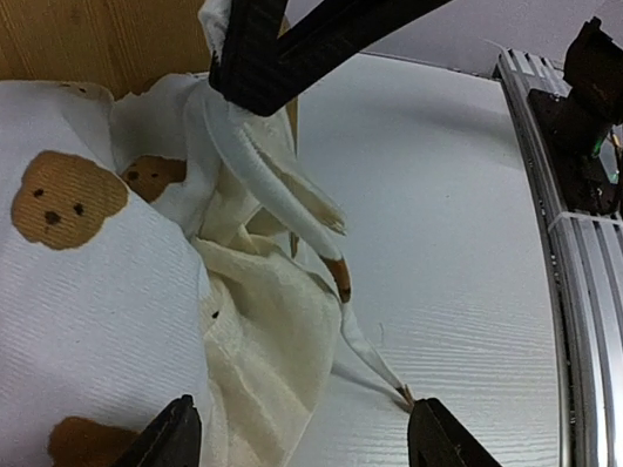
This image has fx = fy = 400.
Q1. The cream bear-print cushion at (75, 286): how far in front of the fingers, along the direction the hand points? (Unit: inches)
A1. I'd say 0.7 in.

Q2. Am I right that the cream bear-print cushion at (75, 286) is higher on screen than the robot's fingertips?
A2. Yes.

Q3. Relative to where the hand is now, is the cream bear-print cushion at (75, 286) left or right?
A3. That's left.

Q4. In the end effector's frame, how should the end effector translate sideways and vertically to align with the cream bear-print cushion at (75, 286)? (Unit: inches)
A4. Move the gripper 2.5 in left and 1.1 in up.

